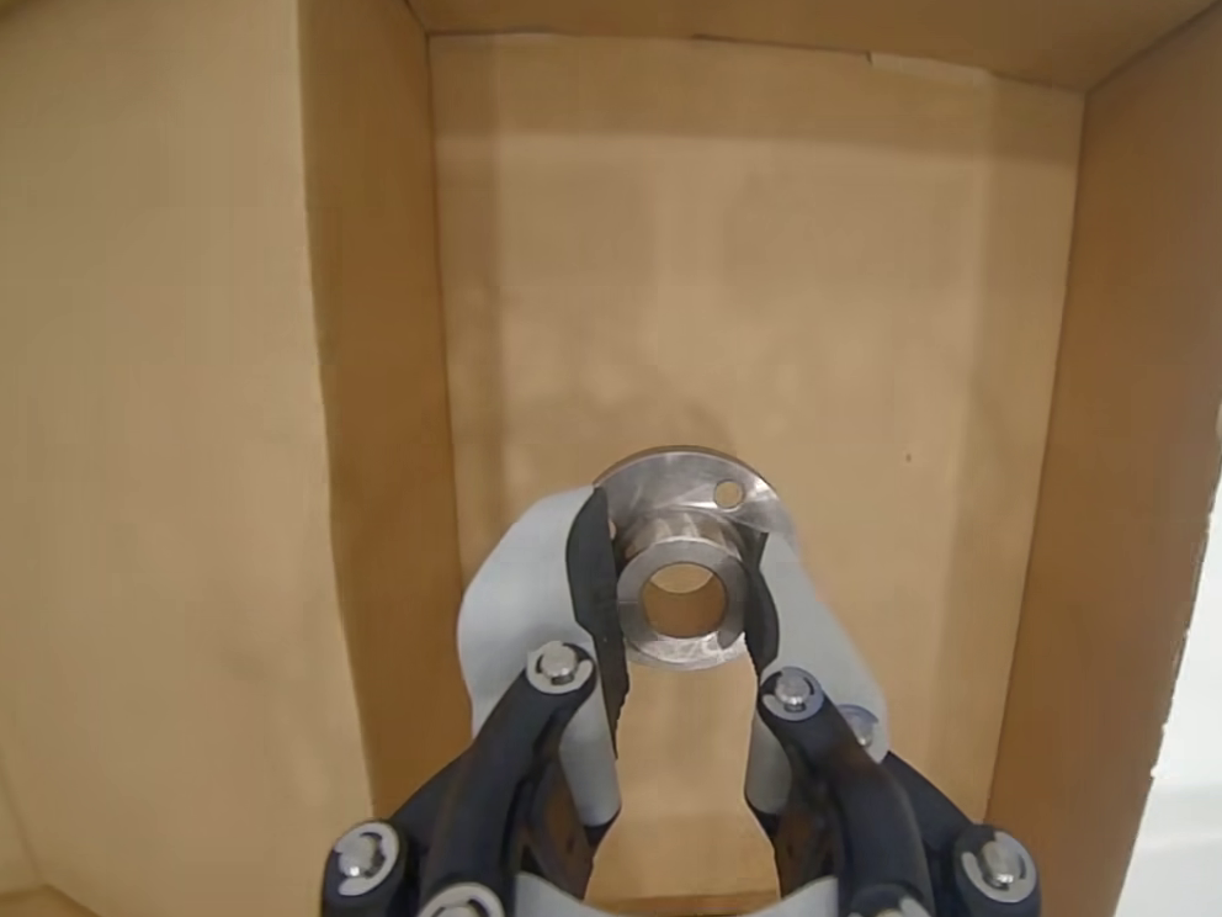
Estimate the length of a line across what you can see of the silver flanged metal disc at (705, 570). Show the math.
Physical span: about 5.2 cm
Edge pixels: (686, 448), (721, 662)
Span in pixels = sqrt((721 - 686)^2 + (662 - 448)^2) = 217 px
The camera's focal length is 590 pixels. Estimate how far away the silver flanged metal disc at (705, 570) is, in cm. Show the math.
Distance from the camera = focal length * physical span / span in pixels = 590 * 5.2 / 217 = 14.1 cm
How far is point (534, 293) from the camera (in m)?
0.19
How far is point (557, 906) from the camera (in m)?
0.07
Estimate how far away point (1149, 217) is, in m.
0.16
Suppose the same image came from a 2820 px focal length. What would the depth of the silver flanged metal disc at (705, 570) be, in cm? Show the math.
Distance from the camera = focal length * physical span / span in pixels = 2820 * 5.2 / 217 = 67.6 cm
